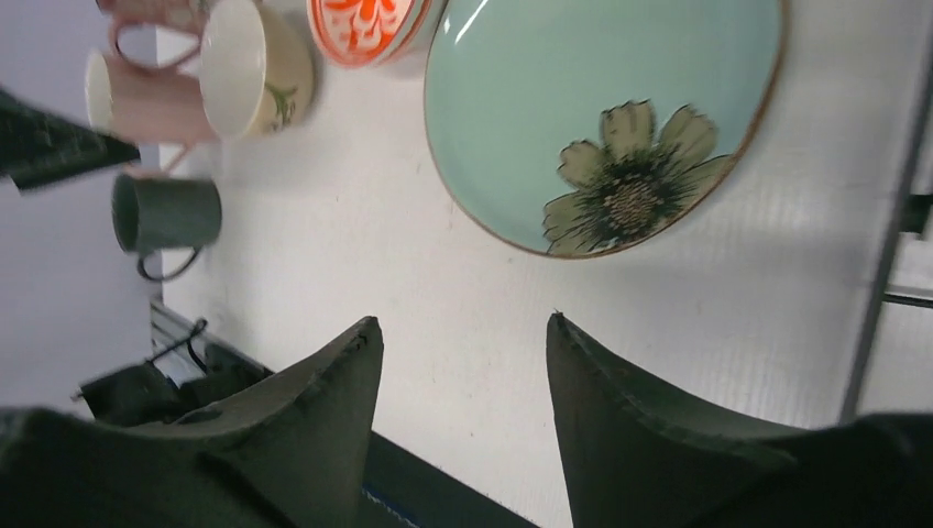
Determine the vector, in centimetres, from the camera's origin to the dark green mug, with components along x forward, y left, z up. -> (50.8, 32.4, 6.3)
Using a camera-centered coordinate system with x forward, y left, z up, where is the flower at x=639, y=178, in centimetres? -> (24.3, -8.9, 4.6)
